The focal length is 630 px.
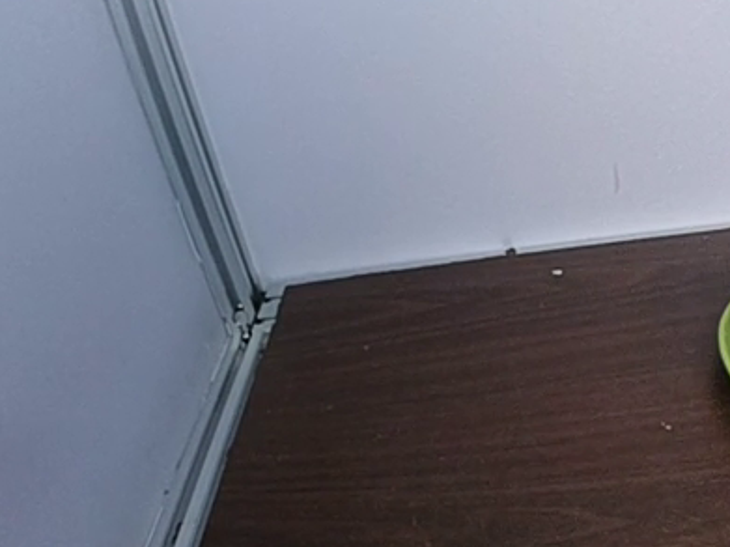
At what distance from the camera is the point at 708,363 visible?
31.4 cm

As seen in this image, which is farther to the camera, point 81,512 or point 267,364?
point 267,364

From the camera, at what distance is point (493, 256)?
0.46 metres

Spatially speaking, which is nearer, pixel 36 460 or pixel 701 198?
pixel 36 460

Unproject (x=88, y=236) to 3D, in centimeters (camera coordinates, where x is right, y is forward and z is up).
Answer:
(-15.9, 33.9, 2.3)

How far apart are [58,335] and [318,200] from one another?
24.2 cm

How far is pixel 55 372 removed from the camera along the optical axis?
286 millimetres

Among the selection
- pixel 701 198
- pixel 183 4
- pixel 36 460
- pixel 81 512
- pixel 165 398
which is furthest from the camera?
pixel 701 198

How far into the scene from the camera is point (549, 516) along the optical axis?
0.26m

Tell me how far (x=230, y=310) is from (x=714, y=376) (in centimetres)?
36.0

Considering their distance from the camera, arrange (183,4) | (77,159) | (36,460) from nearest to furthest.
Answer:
(36,460)
(77,159)
(183,4)

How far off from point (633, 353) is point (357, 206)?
23.9 cm

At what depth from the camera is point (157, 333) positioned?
1.296 ft

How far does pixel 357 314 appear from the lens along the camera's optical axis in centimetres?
43.2

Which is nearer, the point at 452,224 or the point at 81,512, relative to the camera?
the point at 81,512

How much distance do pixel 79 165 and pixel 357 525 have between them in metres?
0.25

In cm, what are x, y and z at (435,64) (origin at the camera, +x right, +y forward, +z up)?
(5.1, 42.9, 14.8)

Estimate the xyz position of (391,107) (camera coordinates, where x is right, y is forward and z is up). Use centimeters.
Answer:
(1.9, 44.7, 12.1)

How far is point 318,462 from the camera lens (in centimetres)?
31.8

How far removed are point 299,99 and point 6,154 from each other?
0.23m

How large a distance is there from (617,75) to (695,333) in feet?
0.64

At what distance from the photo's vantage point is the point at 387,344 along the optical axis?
39.6cm

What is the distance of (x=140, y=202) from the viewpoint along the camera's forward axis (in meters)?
0.40
